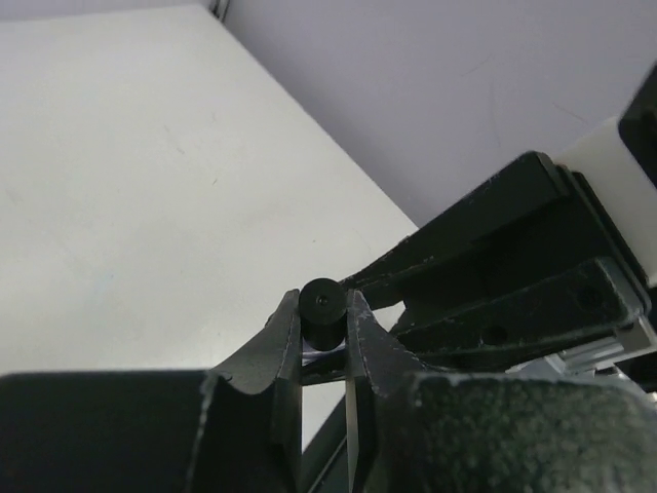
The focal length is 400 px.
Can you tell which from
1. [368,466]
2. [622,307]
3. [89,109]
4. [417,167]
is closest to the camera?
[368,466]

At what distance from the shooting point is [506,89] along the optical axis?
2.071ft

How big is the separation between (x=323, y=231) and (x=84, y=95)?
0.398 m

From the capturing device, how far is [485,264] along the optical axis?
0.167 metres

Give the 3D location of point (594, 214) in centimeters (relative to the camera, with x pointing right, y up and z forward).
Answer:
(9.4, 1.4, 14.1)

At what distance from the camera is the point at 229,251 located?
0.556 m

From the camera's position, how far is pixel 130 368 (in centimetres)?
42.7

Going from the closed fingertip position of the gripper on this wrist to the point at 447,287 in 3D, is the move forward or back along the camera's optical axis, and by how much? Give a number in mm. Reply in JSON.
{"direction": "forward", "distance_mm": 29}

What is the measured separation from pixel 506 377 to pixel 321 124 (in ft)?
2.813

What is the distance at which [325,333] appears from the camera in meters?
0.124

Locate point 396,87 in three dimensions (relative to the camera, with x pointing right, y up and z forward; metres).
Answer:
(0.119, 0.297, 0.723)

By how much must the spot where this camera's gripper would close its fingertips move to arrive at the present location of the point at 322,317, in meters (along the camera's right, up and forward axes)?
(-0.001, -0.002, -0.029)

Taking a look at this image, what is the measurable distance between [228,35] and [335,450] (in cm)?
76.5

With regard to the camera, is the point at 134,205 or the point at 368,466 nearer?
the point at 368,466

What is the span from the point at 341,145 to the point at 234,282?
43.1 centimetres

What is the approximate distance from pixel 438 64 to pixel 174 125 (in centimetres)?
44.0

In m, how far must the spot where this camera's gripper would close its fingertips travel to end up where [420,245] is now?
0.044

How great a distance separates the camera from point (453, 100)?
68.1 cm

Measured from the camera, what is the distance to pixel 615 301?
125mm

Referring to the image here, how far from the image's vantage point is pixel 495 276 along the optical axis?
165mm

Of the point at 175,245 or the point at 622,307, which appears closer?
the point at 622,307

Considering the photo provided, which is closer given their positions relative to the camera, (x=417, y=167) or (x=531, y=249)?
(x=531, y=249)

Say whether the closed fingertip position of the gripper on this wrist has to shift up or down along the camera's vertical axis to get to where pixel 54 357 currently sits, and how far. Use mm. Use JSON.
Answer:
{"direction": "down", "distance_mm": 88}

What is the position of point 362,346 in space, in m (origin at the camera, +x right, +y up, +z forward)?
(0.007, -0.021, 0.092)

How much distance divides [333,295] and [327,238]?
0.532 m

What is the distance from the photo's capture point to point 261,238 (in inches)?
23.31

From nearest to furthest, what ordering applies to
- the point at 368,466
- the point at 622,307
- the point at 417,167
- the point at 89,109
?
1. the point at 368,466
2. the point at 622,307
3. the point at 89,109
4. the point at 417,167
